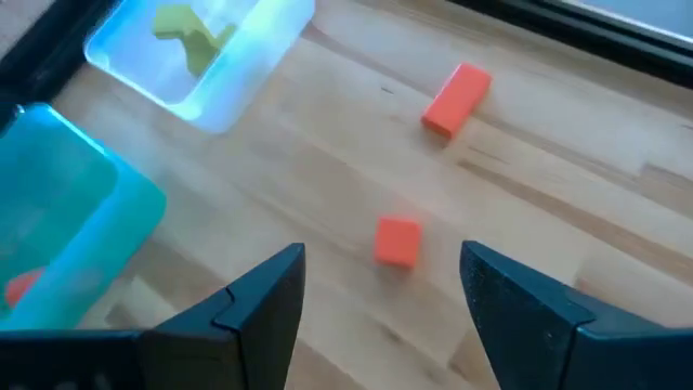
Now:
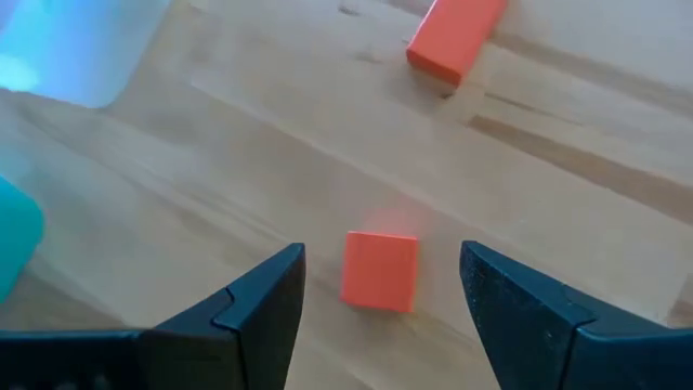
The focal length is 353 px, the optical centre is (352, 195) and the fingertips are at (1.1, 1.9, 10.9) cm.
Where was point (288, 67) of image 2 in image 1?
[345, 120]
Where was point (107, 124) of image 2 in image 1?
[221, 145]
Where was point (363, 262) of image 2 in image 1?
[388, 236]
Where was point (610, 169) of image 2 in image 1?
[543, 198]
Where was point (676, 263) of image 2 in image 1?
[577, 253]
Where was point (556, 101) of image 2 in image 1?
[512, 155]
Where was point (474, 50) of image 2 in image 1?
[462, 120]
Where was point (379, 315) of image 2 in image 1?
[393, 277]
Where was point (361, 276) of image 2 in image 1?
[386, 243]
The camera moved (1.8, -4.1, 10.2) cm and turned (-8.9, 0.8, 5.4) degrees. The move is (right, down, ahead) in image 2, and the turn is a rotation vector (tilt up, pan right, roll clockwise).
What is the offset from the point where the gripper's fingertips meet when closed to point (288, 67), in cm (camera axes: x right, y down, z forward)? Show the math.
Match in image 1: (345, 120)
Lens distortion: small
Corrected for the turn = (345, 120) rotated by (8.9, -0.8, -5.4) degrees = (330, 62)
Parallax in x = 330 - 288 = 42 px
Pixels from centre = 330 - 352 = -22 px
Depth = (focal length × move right - pixels from centre × move ahead) / parallax = (353 × 1.8 - (-22) × 10.2) / 42 = (635.4 - (-224.4)) / 42 = 859.8 / 42 = 20.5 cm
Right of the camera = (x - centre x) × depth / focal length = (288 - 352) × 20.5 / 353 = -3.7 cm
Down from the camera = (y - centre y) × depth / focal length = (67 - 195) × 20.5 / 353 = -7.4 cm
From the fingertips = (right, down, depth) - fingertips = (-3.7, -7.4, 20.5) - (1.1, 1.9, 10.9) = (-4.8, -9.3, 9.6) cm
Is that point where the fingertips would close? no
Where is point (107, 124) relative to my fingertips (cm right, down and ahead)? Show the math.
Match in image 1: (221, 145)
Lens distortion: small
Corrected for the turn = (221, 145) rotated by (8.9, -0.8, -5.4) degrees = (204, 100)
Parallax in x = 204 - 107 = 97 px
Pixels from centre = 204 - 352 = -148 px
Depth = (focal length × move right - pixels from centre × move ahead) / parallax = (353 × 1.8 - (-148) × 10.2) / 97 = (635.4 - (-1509.6)) / 97 = 2145 / 97 = 22.1 cm
Right of the camera ≈ -15.5 cm
Down from the camera ≈ -4.5 cm
From the fingertips = (right, down, depth) - fingertips = (-15.5, -4.5, 22.1) - (1.1, 1.9, 10.9) = (-16.6, -6.4, 11.2) cm
Is that point where the fingertips would close? no
